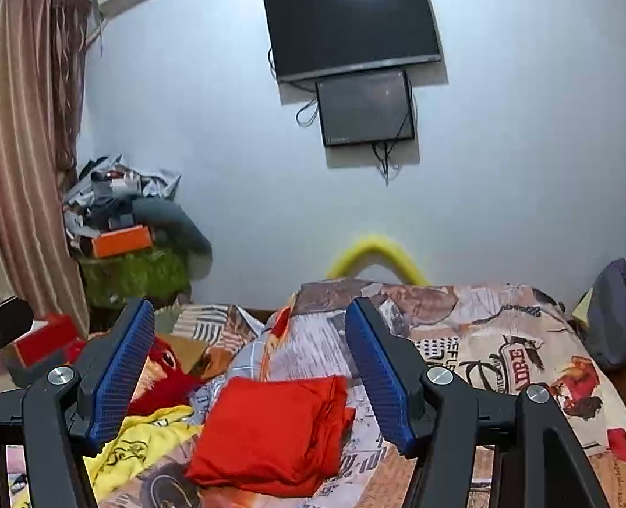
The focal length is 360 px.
Query: What's the z-distance of the spot at pixel (419, 281) from the camera? Measure in cm. Leave out the unit.
Result: 157
Query: How much more distant than the spot at pixel (121, 233) is the spot at pixel (322, 274)? Measure in cm. Leave out the unit.
Result: 31
Query: Please verify whether the lens is less than 80cm from the spot at pixel (476, 164). Return a boolean.
Result: false
Query: What's the 3D distance the spot at pixel (45, 351) to the spot at pixel (338, 333)? Measure in cm. Leave out the unit.
Result: 96
Query: Depth to the spot at pixel (338, 333), please. Measure in cm. Leave out the unit.
Result: 77
Query: If I'm looking through this camera, how far away is the spot at pixel (45, 351)? Measure in cm. Leave out the unit.
Result: 93
